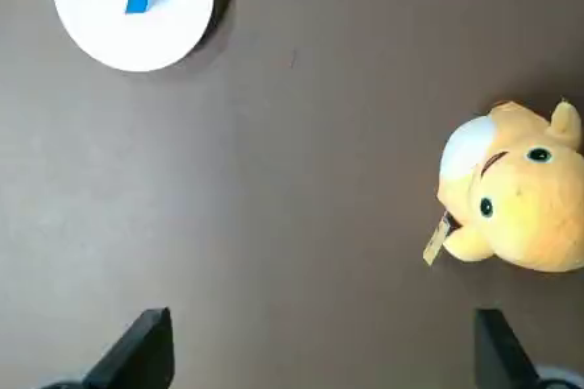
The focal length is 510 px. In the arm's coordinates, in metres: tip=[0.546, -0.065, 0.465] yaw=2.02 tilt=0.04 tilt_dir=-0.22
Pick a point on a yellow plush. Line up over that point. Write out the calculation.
Yellow plush: pixel (526, 191)
Where the gripper would land: (360, 122)
Gap right in the picture ≈ 0.133 m
Gap up in the picture ≈ -0.026 m
Picture right, in the arm's axes = (cos(yaw), sin(yaw)) = (cos(2.02), sin(2.02)) = (-0.434, 0.901)
Picture up, in the arm's axes = (-sin(yaw), cos(yaw)) = (-0.901, -0.434)
Move = gap right · picture right + gap up · picture up = 0.133 · (-0.434, 0.901) + (-0.026) · (-0.901, -0.434) = (-0.034, 0.131) m
Target = tip + move = (0.546, -0.065) + (-0.034, 0.131) = (0.512, 0.066) m
Distance to move = √((-0.034)² + 0.131²) = 0.135 m
Lined up to begin with (within 0.02 m)? 0.135 ≥ 0.02, so no
